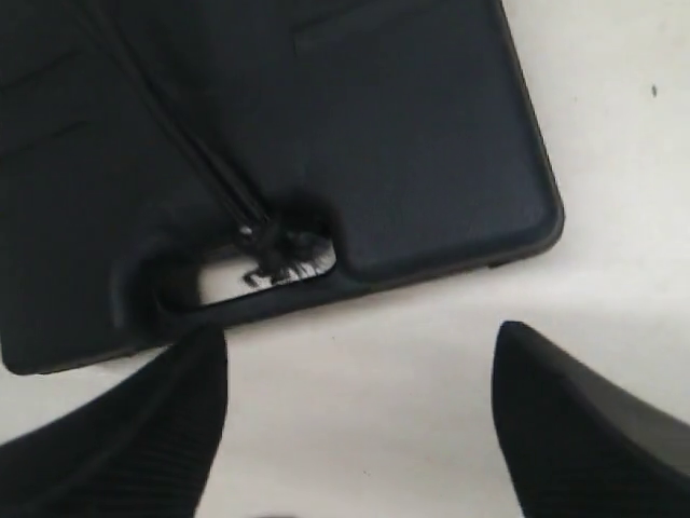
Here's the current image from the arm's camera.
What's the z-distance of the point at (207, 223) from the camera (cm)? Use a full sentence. The camera sees the point at (207, 223) at a depth of 22.2 centimetres.
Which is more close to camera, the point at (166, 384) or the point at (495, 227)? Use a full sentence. Weighing the point at (166, 384) against the point at (495, 227) for camera distance, the nearer is the point at (166, 384).
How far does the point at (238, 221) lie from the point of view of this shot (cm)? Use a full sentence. From the lens, the point at (238, 221) is about 21.6 centimetres away.
